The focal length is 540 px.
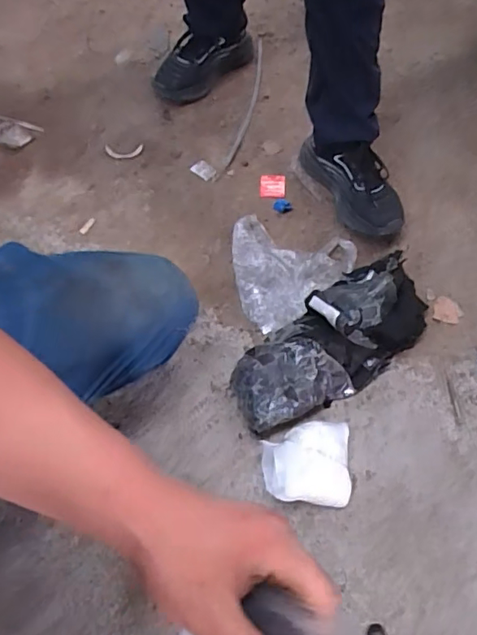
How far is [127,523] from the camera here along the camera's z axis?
328 mm

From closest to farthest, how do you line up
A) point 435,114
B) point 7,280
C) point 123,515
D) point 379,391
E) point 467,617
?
point 123,515 → point 7,280 → point 467,617 → point 379,391 → point 435,114

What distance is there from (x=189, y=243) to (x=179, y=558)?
678 mm

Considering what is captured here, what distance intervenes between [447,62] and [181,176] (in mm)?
690

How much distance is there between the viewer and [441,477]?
0.76m

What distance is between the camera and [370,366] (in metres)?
0.80

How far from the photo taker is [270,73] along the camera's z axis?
1073mm

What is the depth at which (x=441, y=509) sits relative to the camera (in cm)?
74.1

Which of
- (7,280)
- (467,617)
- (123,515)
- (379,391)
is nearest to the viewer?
(123,515)

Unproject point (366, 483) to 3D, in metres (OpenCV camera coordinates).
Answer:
(0.180, 0.227, 0.758)

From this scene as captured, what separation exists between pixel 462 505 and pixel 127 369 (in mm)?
491

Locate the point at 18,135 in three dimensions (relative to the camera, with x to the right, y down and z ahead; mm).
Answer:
(-397, -335, 984)

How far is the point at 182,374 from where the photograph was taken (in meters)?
0.82

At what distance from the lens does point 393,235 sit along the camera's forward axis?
0.91 meters

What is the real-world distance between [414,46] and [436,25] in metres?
0.13

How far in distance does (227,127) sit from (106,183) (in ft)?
0.85

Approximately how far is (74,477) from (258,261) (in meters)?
0.61

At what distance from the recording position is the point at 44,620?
2.290 ft

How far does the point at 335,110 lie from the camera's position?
894 mm

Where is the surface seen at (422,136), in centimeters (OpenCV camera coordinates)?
(38.4, -37.8, 105.0)

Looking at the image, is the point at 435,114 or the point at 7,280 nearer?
the point at 7,280

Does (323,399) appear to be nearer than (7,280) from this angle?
No

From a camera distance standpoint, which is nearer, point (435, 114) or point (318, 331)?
point (318, 331)
